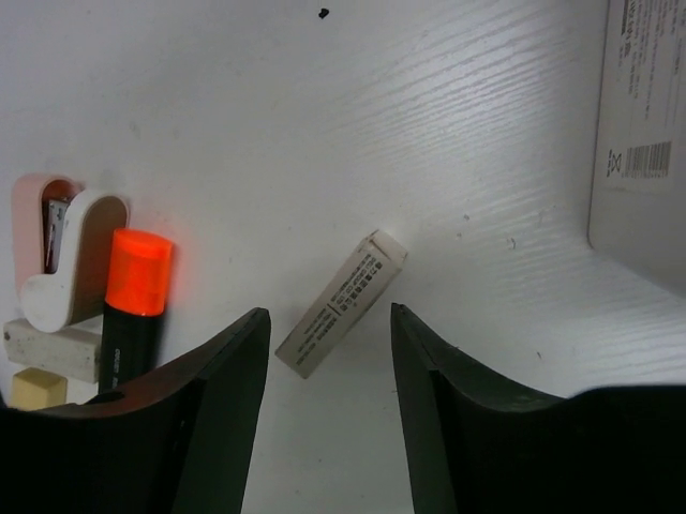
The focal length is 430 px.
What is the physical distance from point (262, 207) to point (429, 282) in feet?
0.245

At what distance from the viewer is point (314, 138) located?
0.544 ft

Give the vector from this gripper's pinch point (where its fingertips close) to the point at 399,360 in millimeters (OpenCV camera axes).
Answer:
(21, 11, -22)

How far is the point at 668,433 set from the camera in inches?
1.23

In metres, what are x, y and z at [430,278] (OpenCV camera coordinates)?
(0.033, 0.007, 0.165)

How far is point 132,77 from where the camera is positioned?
0.589 feet

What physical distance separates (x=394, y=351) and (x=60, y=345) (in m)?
0.166

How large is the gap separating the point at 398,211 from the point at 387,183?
1.1cm

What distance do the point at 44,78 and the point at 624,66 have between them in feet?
0.750

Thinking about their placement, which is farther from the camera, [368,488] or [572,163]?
[368,488]

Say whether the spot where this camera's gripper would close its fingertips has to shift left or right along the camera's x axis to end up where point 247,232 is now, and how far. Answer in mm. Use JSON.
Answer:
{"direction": "left", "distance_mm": 36}

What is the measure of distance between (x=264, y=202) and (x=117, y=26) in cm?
9.8

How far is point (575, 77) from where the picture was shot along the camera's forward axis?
14.1cm

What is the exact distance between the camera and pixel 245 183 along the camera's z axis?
6.92 inches

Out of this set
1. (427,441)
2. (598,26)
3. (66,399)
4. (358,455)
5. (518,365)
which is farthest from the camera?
(66,399)

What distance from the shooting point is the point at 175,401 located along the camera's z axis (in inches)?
2.80

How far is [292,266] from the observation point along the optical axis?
0.177 m

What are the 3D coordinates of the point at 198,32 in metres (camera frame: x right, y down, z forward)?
(-0.059, -0.092, 0.169)

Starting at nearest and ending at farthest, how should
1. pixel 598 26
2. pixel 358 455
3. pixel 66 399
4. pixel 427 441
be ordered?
pixel 427 441, pixel 598 26, pixel 358 455, pixel 66 399

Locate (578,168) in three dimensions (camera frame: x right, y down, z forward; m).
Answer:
(0.081, -0.032, 0.146)

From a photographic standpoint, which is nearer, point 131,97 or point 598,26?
point 598,26

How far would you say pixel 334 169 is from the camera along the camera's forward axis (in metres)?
0.166

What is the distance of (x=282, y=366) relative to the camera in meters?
0.187

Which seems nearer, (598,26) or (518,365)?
(598,26)

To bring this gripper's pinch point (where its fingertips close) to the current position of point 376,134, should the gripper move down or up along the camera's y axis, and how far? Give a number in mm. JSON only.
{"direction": "up", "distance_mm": 67}

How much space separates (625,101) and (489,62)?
1.88 inches

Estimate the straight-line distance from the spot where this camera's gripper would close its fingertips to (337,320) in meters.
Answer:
0.007
